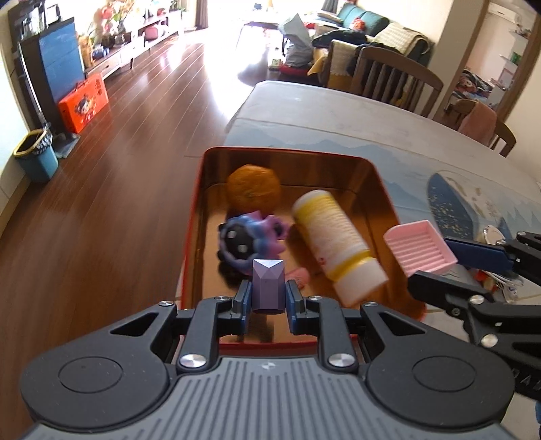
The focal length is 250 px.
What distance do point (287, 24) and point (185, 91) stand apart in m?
1.09

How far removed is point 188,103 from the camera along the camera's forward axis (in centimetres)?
175.2

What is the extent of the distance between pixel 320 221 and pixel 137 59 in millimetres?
3312

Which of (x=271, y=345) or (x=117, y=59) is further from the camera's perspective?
(x=117, y=59)

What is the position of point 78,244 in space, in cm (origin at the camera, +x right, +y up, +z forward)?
(-91.0, -8.7, 97.3)

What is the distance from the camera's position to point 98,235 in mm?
1018

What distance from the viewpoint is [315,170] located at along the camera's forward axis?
271 millimetres

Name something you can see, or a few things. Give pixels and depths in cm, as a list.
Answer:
- orange ball (254, 188): 22.3 cm
- red box (379, 179): 24.2 cm
- patterned table cover (456, 189): 36.1 cm
- purple block (269, 283): 14.3 cm
- purple toy (250, 237): 19.5 cm

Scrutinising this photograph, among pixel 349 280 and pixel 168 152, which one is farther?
pixel 168 152

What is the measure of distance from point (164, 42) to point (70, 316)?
3.69 m

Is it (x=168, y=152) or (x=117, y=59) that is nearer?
(x=168, y=152)

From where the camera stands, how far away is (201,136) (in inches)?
59.30

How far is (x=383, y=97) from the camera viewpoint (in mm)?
1063

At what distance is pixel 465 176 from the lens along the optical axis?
1.296ft

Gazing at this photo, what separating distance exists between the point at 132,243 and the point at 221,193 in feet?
3.09

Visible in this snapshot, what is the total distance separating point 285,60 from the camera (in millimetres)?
2088

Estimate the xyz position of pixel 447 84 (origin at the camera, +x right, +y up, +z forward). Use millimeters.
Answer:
(1571, 1236, 1525)

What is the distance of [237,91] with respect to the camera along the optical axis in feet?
6.38
